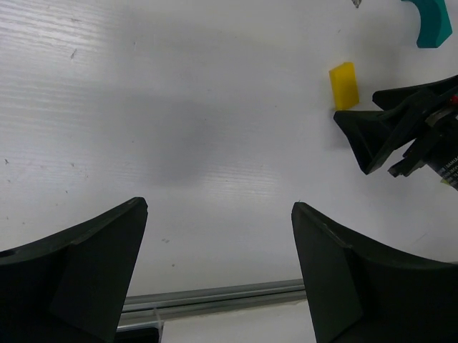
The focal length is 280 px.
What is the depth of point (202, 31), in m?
0.255
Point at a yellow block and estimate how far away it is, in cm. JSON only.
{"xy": [343, 86], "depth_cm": 31.7}
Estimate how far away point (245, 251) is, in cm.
38.3
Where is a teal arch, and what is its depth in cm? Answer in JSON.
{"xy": [431, 21], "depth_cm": 32.0}
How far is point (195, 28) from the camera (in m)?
0.252
